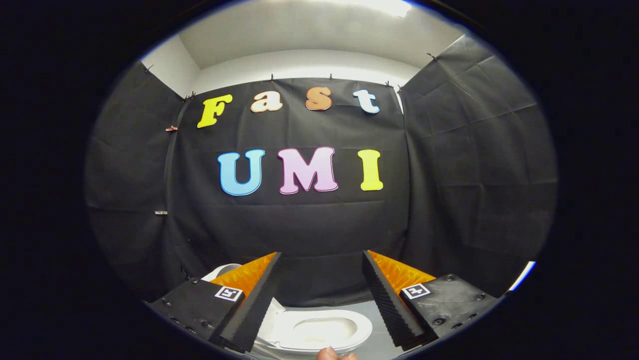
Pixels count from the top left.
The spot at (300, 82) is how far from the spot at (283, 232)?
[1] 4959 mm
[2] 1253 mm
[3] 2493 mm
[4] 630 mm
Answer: 2
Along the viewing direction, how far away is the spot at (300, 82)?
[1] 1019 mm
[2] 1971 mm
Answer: 1
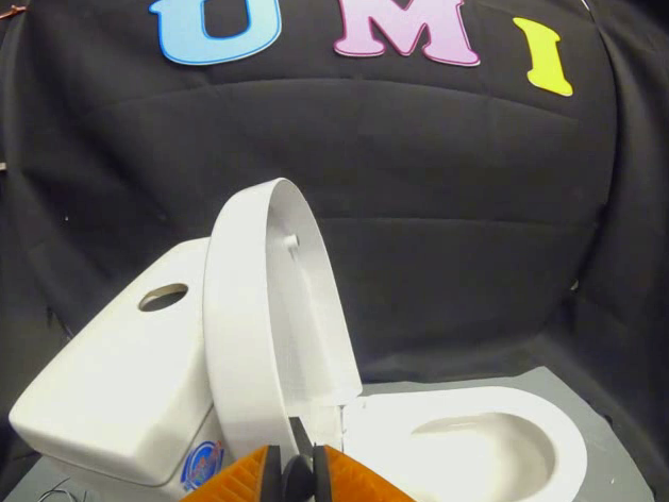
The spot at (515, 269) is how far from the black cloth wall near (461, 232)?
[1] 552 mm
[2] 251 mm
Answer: 2
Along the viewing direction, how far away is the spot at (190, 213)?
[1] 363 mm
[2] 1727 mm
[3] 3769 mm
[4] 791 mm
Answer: 4
